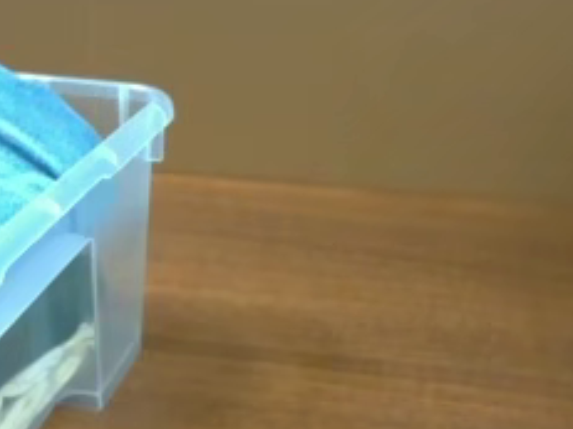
- sensor-to-point <383, 88> distance: 600 mm
- point <122, 425> depth estimate: 383 mm
- point <167, 35> camera depth: 603 mm
